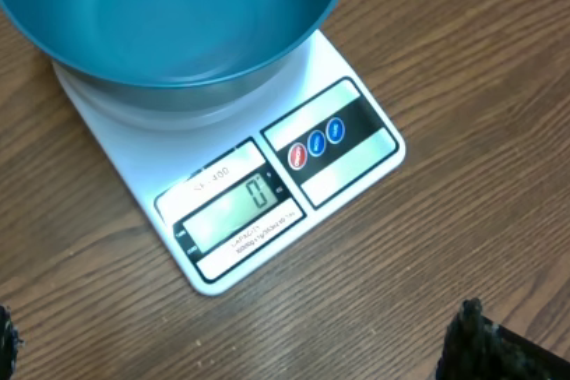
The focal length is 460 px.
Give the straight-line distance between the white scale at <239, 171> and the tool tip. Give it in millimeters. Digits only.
165
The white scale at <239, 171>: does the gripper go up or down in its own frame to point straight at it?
down
